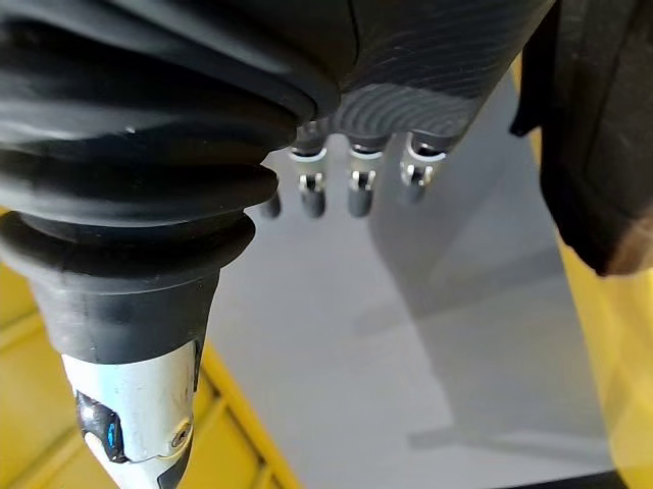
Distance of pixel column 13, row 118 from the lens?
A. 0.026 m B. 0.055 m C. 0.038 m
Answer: C
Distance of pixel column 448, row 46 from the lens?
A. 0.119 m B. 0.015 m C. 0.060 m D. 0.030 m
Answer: C
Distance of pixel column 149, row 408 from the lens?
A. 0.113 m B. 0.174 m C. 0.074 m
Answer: C
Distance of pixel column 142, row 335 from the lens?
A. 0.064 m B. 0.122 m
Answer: A
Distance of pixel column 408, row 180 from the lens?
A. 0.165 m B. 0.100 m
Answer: A
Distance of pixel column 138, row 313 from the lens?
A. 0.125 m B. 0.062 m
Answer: B
